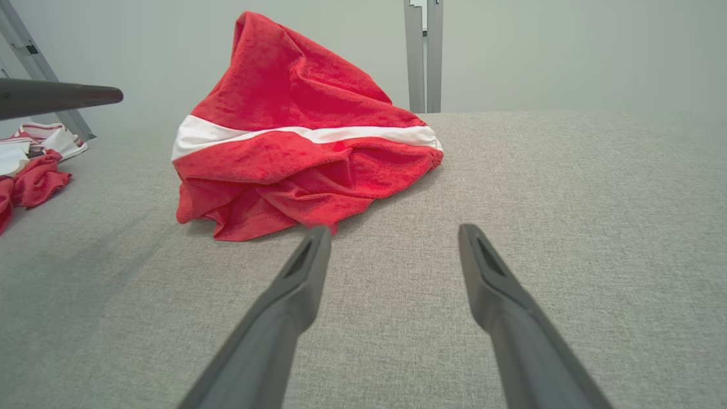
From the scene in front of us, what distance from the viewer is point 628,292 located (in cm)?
19.4

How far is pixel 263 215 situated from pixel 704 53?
34.41 inches

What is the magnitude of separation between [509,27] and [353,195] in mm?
593

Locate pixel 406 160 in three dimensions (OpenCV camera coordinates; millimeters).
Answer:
(39, -39, 284)

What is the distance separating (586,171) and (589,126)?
0.123 m

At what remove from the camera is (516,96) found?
70.7 cm

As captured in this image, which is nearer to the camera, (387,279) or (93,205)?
(387,279)

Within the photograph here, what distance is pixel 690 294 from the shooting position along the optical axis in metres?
0.187

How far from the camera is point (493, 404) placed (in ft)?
0.531

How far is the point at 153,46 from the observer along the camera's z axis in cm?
80.0

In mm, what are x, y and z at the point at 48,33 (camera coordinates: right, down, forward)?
(-812, -442, 829)

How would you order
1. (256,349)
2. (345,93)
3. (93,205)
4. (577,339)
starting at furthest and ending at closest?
1. (93,205)
2. (345,93)
3. (577,339)
4. (256,349)

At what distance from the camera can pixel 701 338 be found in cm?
16.7

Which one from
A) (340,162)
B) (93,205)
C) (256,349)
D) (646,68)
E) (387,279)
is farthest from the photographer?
(646,68)

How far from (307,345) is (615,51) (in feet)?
2.591

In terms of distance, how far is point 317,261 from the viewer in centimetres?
9.4

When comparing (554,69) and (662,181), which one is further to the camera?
(554,69)

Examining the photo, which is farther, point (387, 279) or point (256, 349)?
point (387, 279)

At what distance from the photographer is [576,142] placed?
1.111ft

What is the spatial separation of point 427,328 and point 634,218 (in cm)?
19.3

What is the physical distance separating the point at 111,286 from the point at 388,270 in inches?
8.84

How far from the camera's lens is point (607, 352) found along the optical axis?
170 mm

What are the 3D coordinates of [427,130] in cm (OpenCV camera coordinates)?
(5.9, -6.8, 29.3)
